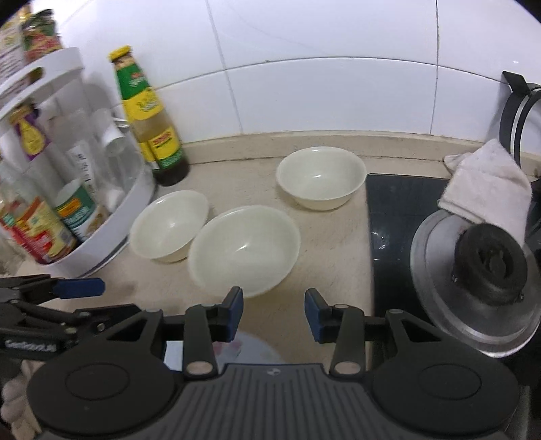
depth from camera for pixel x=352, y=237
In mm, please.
It's 288 millimeters away.
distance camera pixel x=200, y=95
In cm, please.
It's 37.0 centimeters away.
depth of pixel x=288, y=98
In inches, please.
It's roughly 13.9 inches from the lens.
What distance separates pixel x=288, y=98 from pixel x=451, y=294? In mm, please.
They're about 349 millimeters apart.
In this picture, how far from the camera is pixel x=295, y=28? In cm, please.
Somewhere near 26.4 centimeters.
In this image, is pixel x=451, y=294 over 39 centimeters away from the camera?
No.
